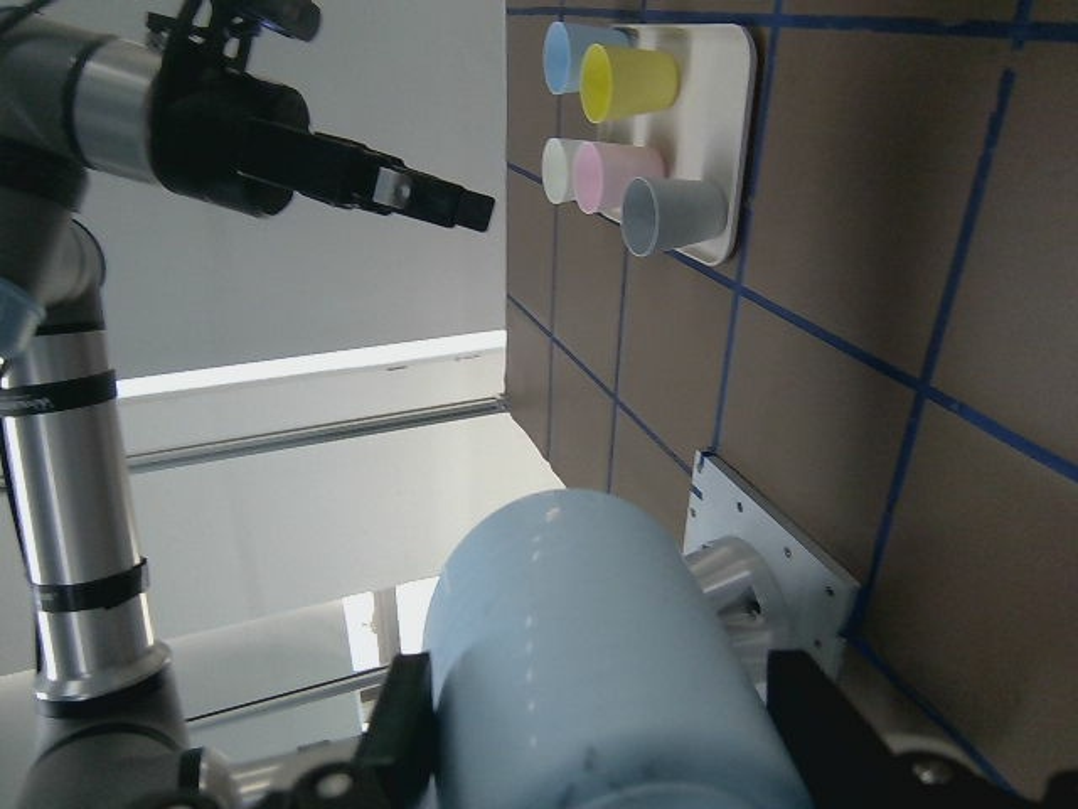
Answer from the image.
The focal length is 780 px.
The yellow cup, length end to end (inches)?

At its longest, the yellow cup measures roughly 4.0 inches.

Camera-to-yellow cup range (inches)?

In camera coordinates, the yellow cup has a depth of 30.8 inches.

